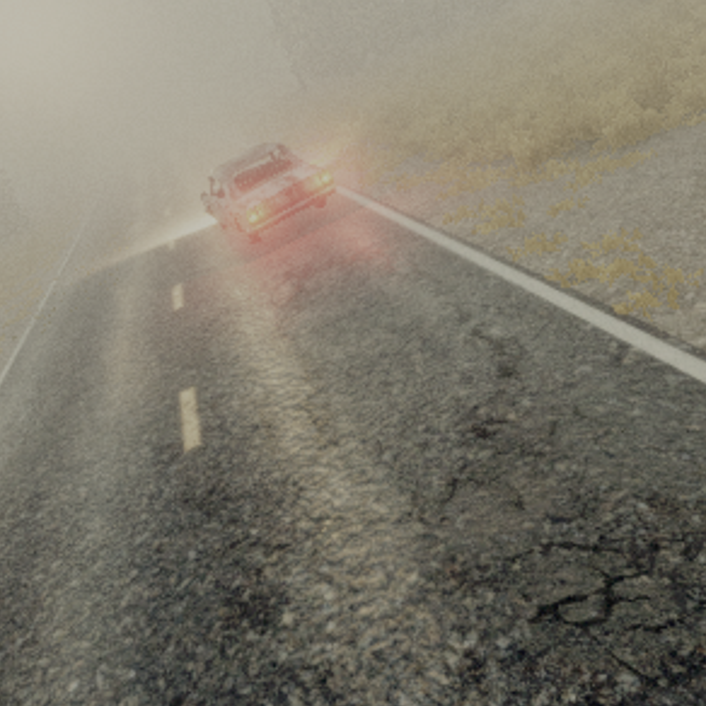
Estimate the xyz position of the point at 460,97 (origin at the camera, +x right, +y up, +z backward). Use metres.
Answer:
(2.40, 5.87, -17.53)

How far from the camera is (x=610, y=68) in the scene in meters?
14.1

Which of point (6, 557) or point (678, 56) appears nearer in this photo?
point (6, 557)

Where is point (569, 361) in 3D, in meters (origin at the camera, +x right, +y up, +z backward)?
(1.61, -0.01, -6.36)

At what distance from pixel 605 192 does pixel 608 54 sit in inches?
251

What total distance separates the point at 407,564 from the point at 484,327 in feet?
9.78

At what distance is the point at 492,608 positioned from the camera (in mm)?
4458

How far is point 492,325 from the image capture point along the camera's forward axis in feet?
24.2

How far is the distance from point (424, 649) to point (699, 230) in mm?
5250

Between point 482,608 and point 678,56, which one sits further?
point 678,56

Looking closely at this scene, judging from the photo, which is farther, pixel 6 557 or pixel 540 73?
pixel 540 73

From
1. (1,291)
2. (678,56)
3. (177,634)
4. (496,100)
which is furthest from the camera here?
(1,291)

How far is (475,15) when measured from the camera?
3342cm

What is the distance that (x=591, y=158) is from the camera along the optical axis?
1101 cm

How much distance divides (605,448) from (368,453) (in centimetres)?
172

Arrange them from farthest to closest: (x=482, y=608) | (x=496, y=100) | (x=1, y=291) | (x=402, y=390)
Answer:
(x=1, y=291) → (x=496, y=100) → (x=402, y=390) → (x=482, y=608)

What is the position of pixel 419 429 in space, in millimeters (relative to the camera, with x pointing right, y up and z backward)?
(464, -537, -6250)

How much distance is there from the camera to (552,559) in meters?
4.61

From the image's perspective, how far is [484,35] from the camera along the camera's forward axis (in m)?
25.2

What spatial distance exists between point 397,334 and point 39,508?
13.1ft

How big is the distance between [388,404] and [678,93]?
814 centimetres
